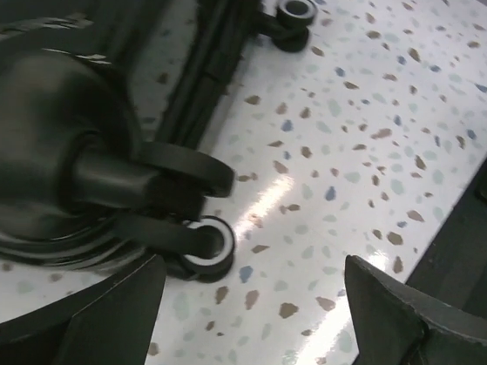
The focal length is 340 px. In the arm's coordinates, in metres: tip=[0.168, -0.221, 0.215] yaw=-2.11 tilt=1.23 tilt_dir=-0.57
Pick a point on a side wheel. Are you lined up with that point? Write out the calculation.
Side wheel: at (209, 269)
Going straight down, the gripper lands at: (242, 309)
Offset right in the image ≈ -0.034 m
Offset up in the image ≈ 0.035 m
Image right, in the arm's axes = (cos(yaw), sin(yaw)) = (cos(-2.11), sin(-2.11)) = (-0.513, -0.858)
Image up, in the arm's axes = (-sin(yaw), cos(yaw)) = (0.858, -0.513)
Move = offset right × image right + offset up × image up = -0.034 × (-0.513, -0.858) + 0.035 × (0.858, -0.513) = (0.047, 0.011) m
New position = tip + move = (0.168, -0.221) + (0.047, 0.011) = (0.215, -0.210) m
Length of the move = √(0.047² + 0.011²) = 0.048 m
Lined up (within 0.02 m)? 0.048 ≥ 0.02, so no
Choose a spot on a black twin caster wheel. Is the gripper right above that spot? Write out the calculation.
Black twin caster wheel: at (288, 31)
Going straight down, the gripper lands at: (242, 309)
Offset right in the image ≈ 0.048 m
Offset up in the image ≈ 0.344 m
Image right, in the arm's axes = (cos(yaw), sin(yaw)) = (cos(-2.11), sin(-2.11)) = (-0.513, -0.858)
Image up, in the arm's axes = (-sin(yaw), cos(yaw)) = (0.858, -0.513)
Move = offset right × image right + offset up × image up = 0.048 × (-0.513, -0.858) + 0.344 × (0.858, -0.513) = (0.271, -0.218) m
New position = tip + move = (0.168, -0.221) + (0.271, -0.218) = (0.439, -0.439) m
Length of the move = √(0.271² + (-0.218)²) = 0.348 m
Lined up (within 0.02 m)? 0.348 ≥ 0.02, so no
